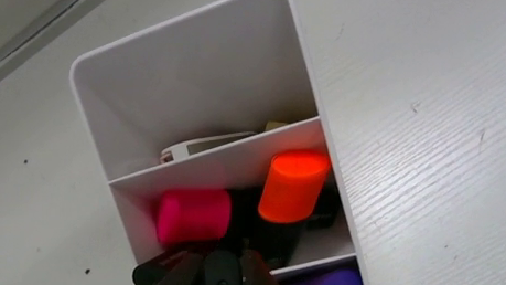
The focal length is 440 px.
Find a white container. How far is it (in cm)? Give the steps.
Location: (222, 69)
Endpoints: (101, 161), (312, 80)
Span in pixels = sqrt((312 - 101)^2 + (161 - 80)^2) = 226 px
True span: about 10.7 cm
Distance = focal length * true span / span in pixels = 440 * 10.7 / 226 = 20.8 cm
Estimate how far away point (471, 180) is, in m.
0.250
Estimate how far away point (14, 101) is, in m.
0.372
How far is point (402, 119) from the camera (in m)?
0.269
